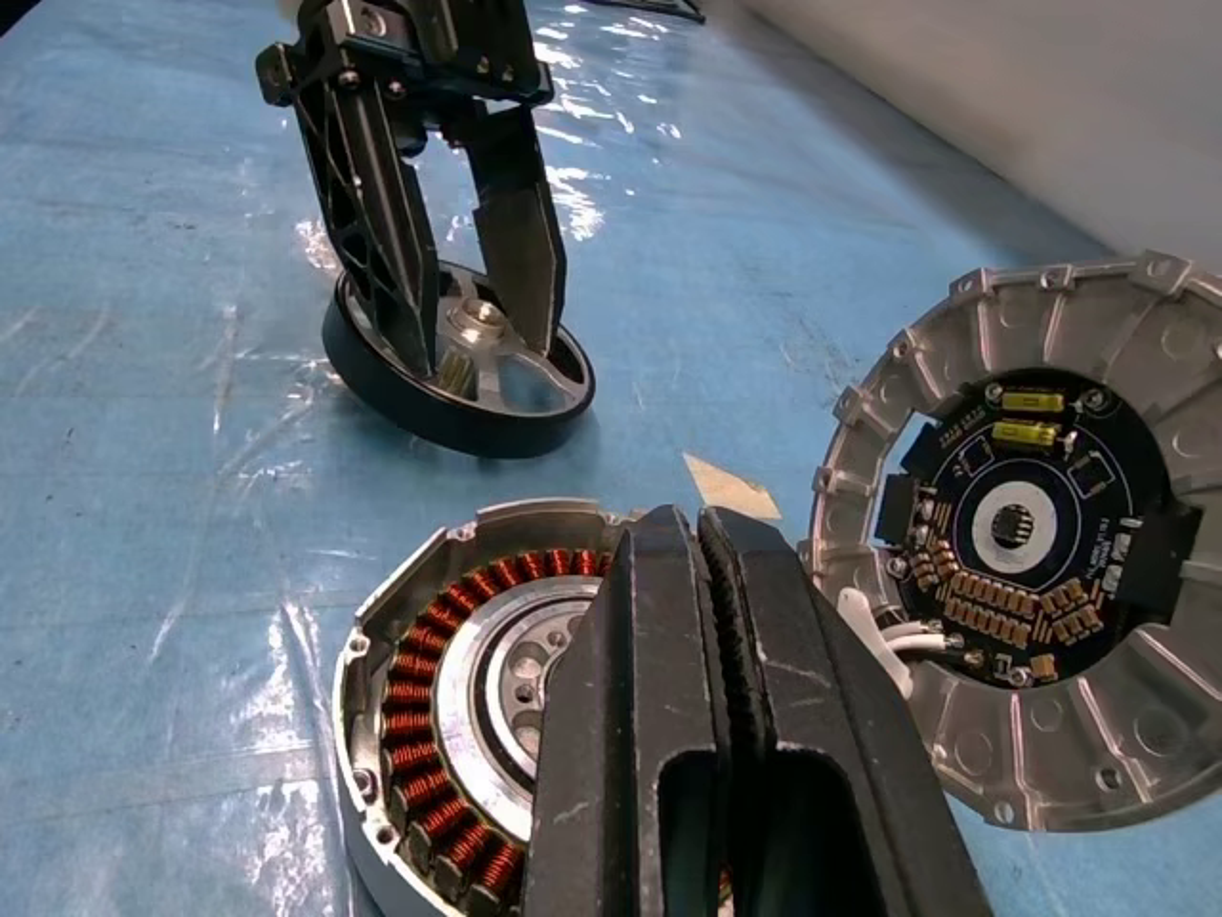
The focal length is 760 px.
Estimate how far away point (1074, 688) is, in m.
0.106
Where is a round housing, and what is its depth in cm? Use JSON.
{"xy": [1045, 520], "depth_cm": 12.1}
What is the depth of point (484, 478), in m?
0.225
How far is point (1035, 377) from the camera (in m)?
0.127
